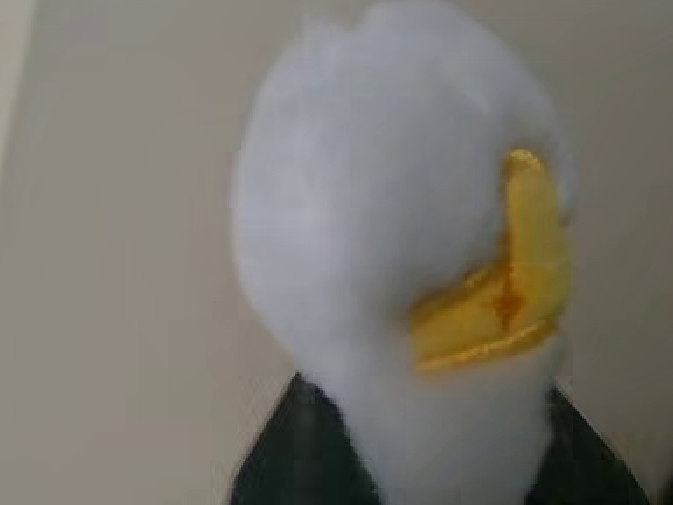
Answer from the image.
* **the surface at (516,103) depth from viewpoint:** 7.1 cm
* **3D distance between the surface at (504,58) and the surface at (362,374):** 4.4 cm
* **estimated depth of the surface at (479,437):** 6.0 cm
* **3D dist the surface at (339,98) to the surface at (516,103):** 2.0 cm
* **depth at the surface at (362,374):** 6.1 cm
